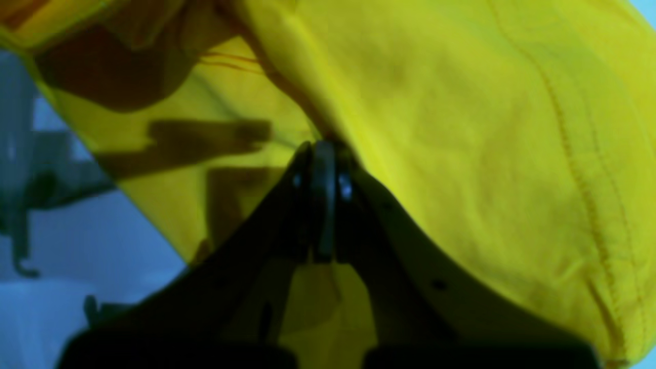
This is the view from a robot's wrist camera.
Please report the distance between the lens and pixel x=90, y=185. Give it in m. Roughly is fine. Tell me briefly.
Around 0.12 meters.

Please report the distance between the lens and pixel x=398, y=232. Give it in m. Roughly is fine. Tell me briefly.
Around 0.07 meters.

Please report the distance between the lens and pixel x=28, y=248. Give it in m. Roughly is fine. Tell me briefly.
Around 0.12 meters.

